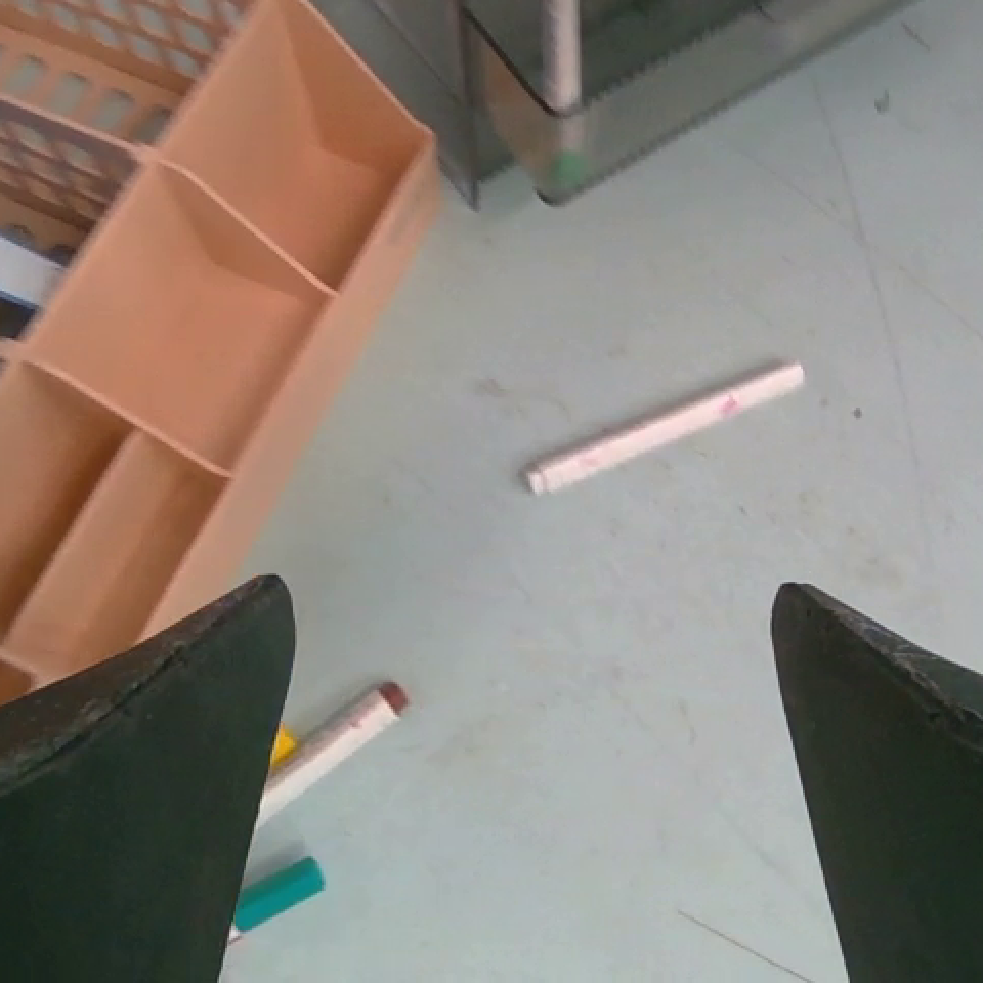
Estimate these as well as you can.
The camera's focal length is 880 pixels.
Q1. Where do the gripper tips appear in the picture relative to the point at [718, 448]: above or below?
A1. below

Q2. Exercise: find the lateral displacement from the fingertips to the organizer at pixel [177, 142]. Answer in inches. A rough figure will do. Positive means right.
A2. -5

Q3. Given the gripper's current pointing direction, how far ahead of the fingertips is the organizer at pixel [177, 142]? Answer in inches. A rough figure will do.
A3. 8

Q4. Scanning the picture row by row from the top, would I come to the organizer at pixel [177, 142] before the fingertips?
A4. yes

